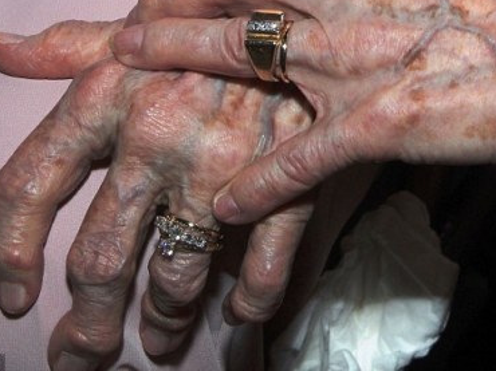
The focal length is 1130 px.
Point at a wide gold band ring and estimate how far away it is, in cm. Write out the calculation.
Pixel: (268, 44)
Opposite edges: (264, 10), (271, 81)
Size in the image = √((271 − 264)² + (81 − 10)²) = 71 px
Actual size ≈ 2.1 cm
Depth = focal length × actual size / size in the image = 1130 × 2.1 / 71 = 33.4 cm
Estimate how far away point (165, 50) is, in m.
0.356
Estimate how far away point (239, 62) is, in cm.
34.6
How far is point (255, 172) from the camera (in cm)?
34.6
